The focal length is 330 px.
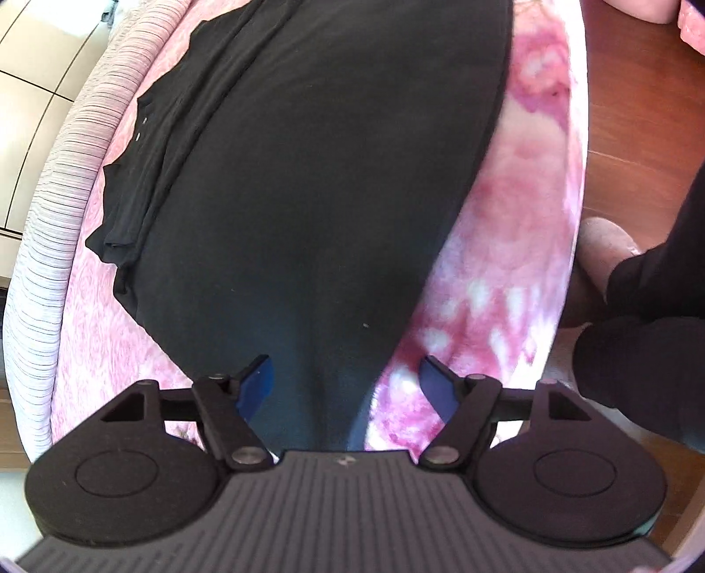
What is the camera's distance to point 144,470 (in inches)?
1.93

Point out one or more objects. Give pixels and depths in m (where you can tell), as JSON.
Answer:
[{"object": "striped white pillow", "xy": [57, 221]}, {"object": "pink rose-patterned blanket", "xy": [507, 265], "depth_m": 0.149}, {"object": "black long-sleeved shirt", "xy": [309, 176], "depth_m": 0.222}, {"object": "wooden floor", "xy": [626, 110]}]

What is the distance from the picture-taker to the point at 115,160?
1.498 feet

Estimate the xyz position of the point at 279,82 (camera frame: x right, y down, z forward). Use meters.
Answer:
(-0.069, -0.199, 0.262)

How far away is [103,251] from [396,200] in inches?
18.55

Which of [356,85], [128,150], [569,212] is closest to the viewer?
[569,212]

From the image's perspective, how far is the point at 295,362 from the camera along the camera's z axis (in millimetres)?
202

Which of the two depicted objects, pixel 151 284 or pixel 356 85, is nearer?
pixel 356 85

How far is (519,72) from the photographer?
0.505ft

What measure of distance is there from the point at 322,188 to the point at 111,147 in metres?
0.615

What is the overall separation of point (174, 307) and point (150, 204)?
15.4cm

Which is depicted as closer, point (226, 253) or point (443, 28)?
point (443, 28)

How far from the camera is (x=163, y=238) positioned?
31.8 cm

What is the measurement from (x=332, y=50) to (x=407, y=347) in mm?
258

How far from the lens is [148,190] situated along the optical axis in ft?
1.165

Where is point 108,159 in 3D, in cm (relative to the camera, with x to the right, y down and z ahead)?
(-50.8, -27.6, 50.5)

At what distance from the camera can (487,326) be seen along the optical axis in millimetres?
150

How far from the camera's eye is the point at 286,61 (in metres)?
0.265
